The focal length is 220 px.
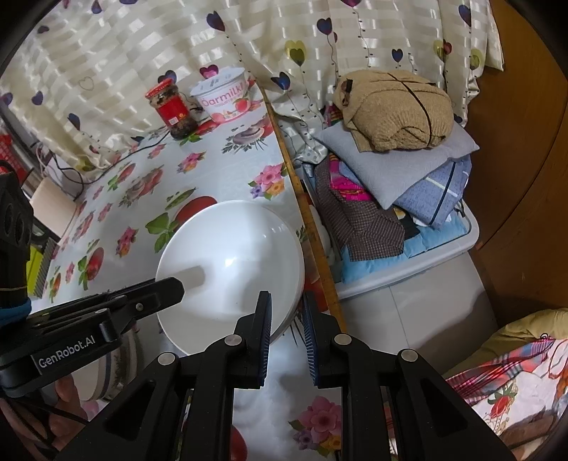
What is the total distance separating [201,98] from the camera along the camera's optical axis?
320mm

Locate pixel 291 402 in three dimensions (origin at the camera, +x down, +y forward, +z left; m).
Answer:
(0.124, 0.134, -0.006)

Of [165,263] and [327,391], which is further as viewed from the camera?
[165,263]

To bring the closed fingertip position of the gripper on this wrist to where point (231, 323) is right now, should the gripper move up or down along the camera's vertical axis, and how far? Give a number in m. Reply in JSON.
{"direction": "down", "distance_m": 0.028}

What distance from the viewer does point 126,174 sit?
0.411 m

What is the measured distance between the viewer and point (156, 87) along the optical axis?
28.8cm

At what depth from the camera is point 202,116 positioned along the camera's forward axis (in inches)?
16.92

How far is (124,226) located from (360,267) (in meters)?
0.495

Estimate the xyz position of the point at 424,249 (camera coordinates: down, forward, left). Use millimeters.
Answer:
(22, 467, -354)

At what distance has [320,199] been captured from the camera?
550 millimetres

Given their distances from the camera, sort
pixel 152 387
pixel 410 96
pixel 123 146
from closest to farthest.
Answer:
pixel 152 387
pixel 410 96
pixel 123 146

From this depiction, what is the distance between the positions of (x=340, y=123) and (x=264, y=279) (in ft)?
1.615

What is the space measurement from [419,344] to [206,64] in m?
1.121

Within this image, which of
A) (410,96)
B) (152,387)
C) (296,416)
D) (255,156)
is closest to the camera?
(152,387)

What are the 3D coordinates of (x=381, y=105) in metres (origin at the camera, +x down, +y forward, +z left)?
(-0.265, 0.336, -0.191)

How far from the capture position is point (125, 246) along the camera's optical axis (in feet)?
0.898

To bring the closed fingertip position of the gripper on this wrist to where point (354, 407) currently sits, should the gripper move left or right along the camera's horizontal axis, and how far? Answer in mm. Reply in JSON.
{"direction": "right", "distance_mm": 19}

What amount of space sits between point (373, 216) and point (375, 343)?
20.35 inches

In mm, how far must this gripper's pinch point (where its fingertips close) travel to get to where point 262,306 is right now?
29

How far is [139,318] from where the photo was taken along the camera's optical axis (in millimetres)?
107

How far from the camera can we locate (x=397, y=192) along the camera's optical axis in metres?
0.407

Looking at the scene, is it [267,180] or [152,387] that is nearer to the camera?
[152,387]

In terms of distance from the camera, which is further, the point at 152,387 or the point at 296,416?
the point at 296,416

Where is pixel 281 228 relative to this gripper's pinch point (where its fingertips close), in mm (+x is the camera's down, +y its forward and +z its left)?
(-45, 20, 2)

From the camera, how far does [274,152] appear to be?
0.270m

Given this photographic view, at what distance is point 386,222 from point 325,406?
439mm

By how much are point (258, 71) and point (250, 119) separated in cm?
14.9
